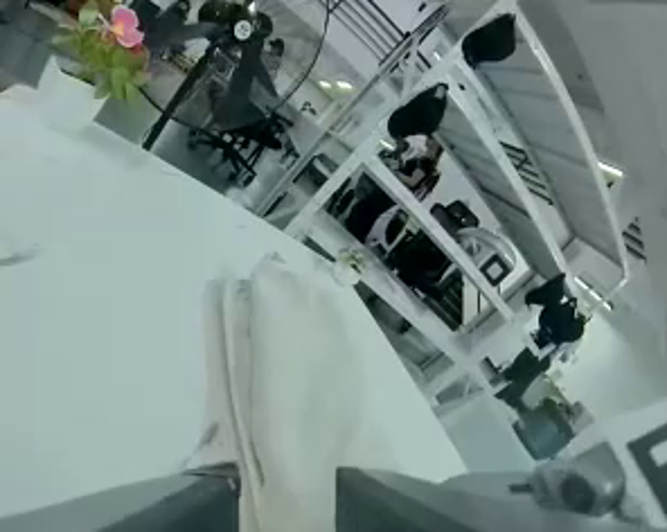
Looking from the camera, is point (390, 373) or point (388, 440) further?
point (390, 373)

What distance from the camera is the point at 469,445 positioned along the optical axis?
1.51m

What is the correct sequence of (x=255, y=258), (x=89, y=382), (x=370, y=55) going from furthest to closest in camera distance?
1. (x=370, y=55)
2. (x=255, y=258)
3. (x=89, y=382)

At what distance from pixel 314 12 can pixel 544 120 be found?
1264mm

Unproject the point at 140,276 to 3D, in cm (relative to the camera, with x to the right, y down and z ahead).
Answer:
(-15.9, 0.6, 25.4)

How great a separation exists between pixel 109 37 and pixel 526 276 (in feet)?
10.04

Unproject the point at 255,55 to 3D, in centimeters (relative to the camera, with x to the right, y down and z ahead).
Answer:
(-26.8, -79.7, 116.7)

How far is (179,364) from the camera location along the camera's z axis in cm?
21.6

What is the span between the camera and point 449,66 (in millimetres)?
1198

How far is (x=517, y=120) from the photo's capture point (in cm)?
193.7

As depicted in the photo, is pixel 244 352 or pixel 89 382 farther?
pixel 244 352

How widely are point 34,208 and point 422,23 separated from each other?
6.467 feet

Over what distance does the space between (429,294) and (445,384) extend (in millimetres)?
783

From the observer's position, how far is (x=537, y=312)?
2070mm

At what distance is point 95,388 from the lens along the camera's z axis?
151mm

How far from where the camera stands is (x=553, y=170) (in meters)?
2.02

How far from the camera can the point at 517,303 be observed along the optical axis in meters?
2.61
